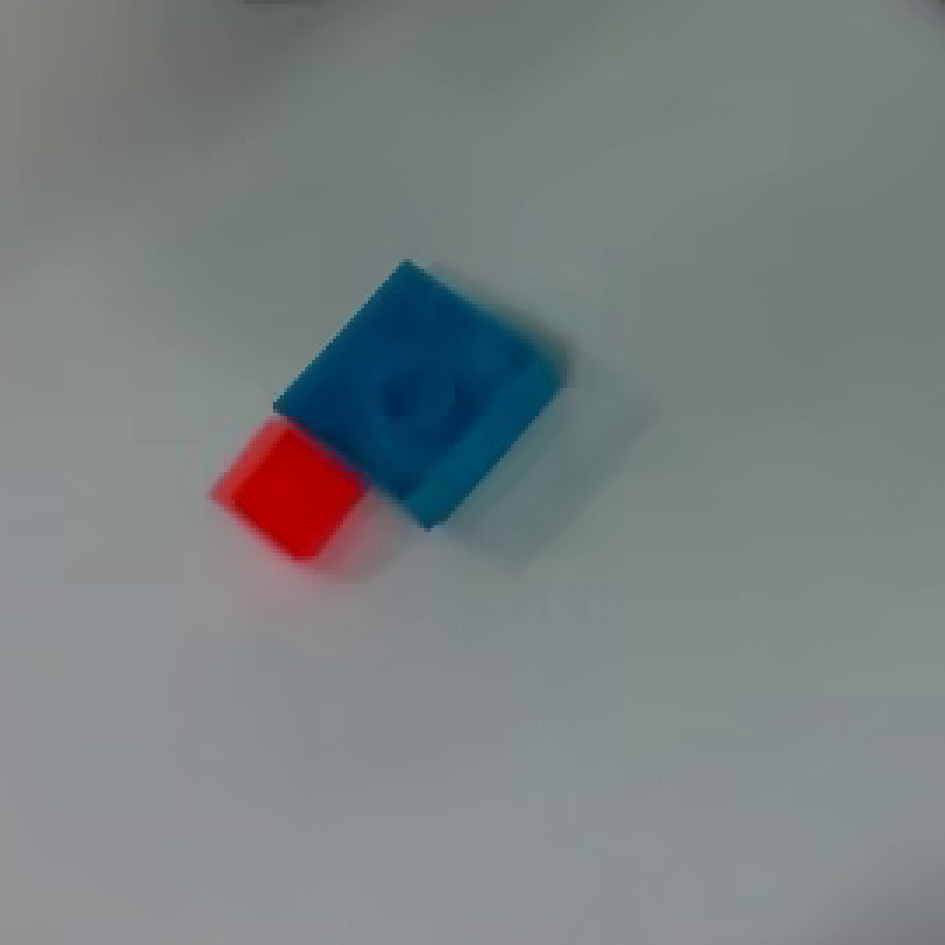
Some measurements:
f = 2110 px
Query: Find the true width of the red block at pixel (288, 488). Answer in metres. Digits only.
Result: 0.018
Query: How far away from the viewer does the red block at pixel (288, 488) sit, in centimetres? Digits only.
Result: 32.2
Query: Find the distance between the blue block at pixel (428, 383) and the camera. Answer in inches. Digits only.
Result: 12.7
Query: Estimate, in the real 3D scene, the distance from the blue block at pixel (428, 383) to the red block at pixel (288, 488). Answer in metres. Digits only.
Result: 0.027
